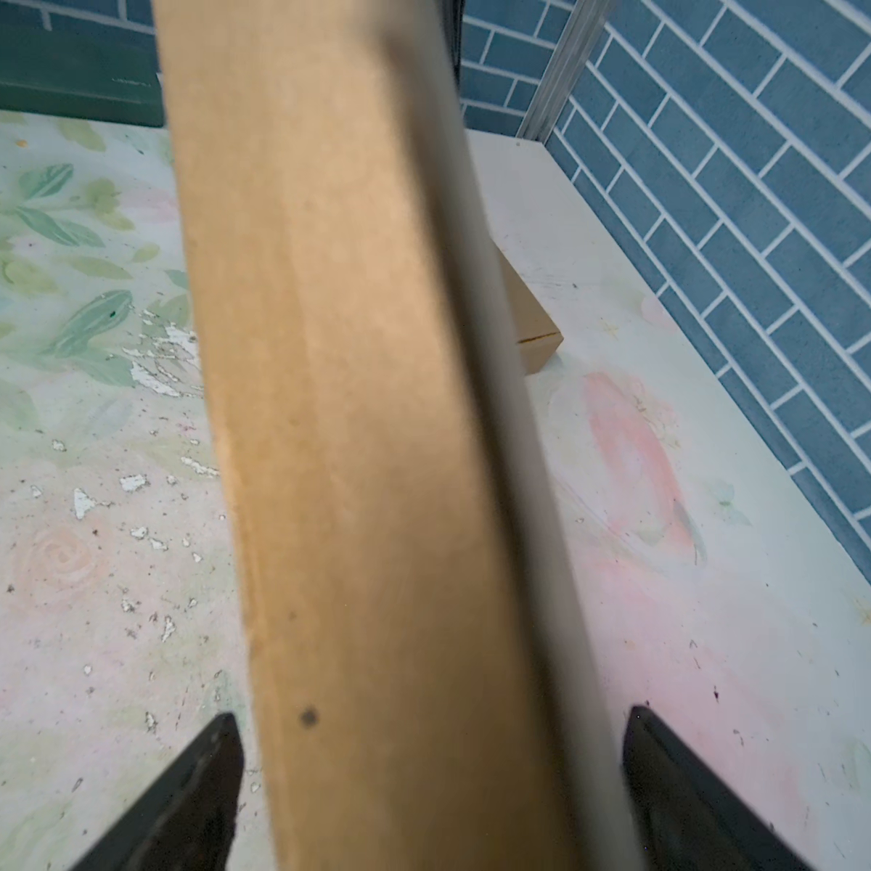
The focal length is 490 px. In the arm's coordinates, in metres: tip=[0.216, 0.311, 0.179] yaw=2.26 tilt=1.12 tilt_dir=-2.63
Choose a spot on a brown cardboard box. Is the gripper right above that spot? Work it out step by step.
Brown cardboard box: pixel (536, 331)
Going straight down, the gripper lands at: (290, 793)
Error right in the image ≈ 0.143 m
Error up in the image ≈ 0.292 m
Image right, in the arm's axes = (cos(yaw), sin(yaw)) = (cos(2.26), sin(2.26)) = (-0.636, 0.772)
Image up, in the arm's axes = (-sin(yaw), cos(yaw)) = (-0.772, -0.636)
Move = error right × image right + error up × image up = 0.143 × (-0.636, 0.772) + 0.292 × (-0.772, -0.636) = (-0.316, -0.075) m
Goal = tip + move = (0.216, 0.311) + (-0.316, -0.075) = (-0.100, 0.236) m
Length of the move = √((-0.316)² + (-0.075)²) = 0.325 m
Lined up (within 0.02 m)? 0.325 ≥ 0.02, so no
